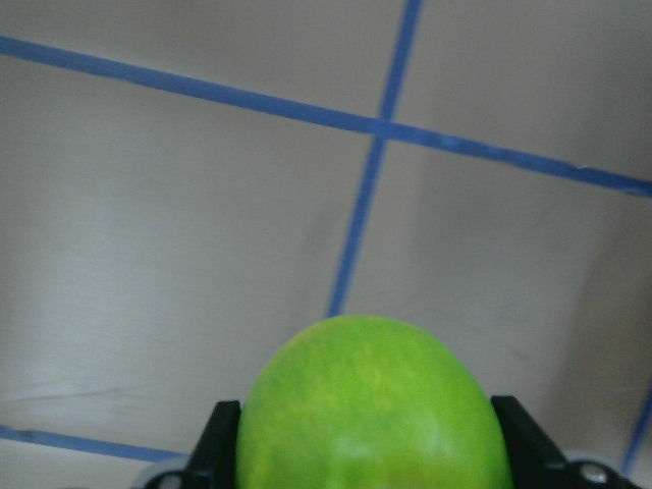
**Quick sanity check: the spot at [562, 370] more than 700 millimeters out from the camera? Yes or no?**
No

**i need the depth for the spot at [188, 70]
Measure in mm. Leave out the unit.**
269

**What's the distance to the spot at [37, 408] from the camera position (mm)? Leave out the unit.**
303

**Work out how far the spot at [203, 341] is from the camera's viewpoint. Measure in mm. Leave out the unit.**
301

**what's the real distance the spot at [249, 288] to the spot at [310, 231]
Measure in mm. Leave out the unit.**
52

